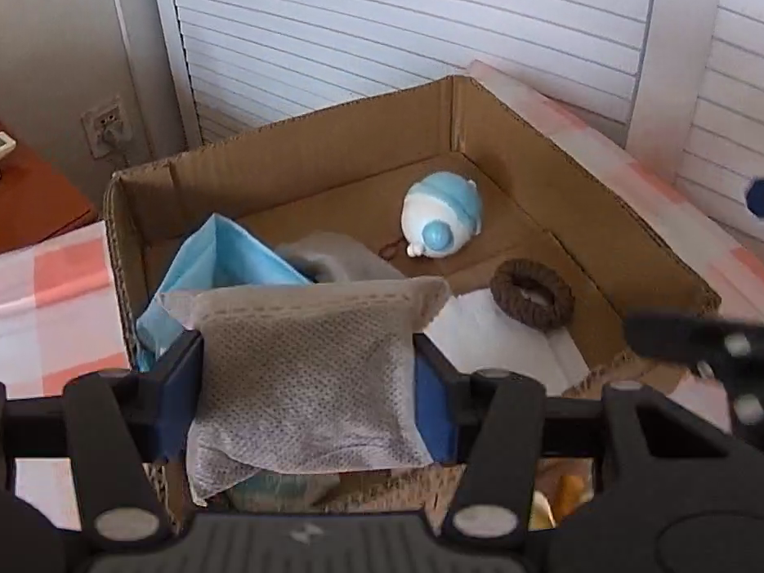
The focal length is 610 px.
1. Am I right that the blue-and-white round toy is wider than 3 cm? Return a boolean.
True
2. What is the distance between the blue-and-white round toy seen at (x=442, y=207) and the cardboard box seen at (x=342, y=166), measured point to point?
10.5 cm
3. The cardboard box seen at (x=342, y=166) or the blue-and-white round toy: which one is farther away from the camera?
The cardboard box
